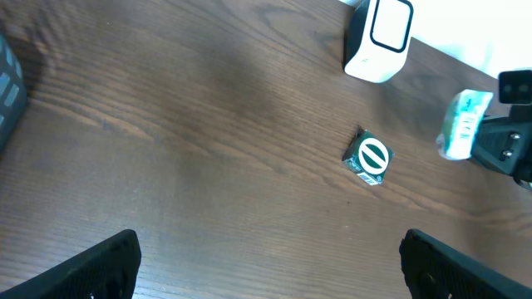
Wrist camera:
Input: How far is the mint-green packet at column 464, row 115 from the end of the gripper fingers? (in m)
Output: 0.293
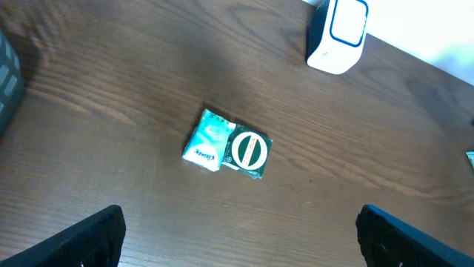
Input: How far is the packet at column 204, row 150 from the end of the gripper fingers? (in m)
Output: 0.236
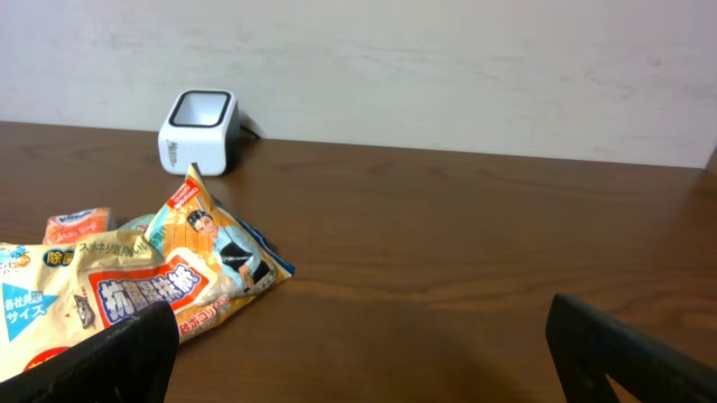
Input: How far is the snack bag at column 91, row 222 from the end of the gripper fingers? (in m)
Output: 0.353
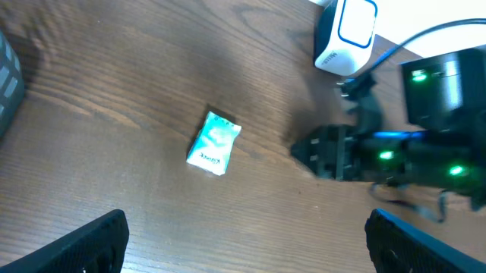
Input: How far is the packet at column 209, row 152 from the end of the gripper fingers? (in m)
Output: 0.237
